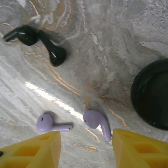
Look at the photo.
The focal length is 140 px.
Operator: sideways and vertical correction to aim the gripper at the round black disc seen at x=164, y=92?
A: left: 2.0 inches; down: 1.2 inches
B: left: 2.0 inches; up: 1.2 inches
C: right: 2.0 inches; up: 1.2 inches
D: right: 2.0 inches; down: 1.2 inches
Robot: C
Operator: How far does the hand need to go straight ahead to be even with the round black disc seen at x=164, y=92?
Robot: 0.3 inches
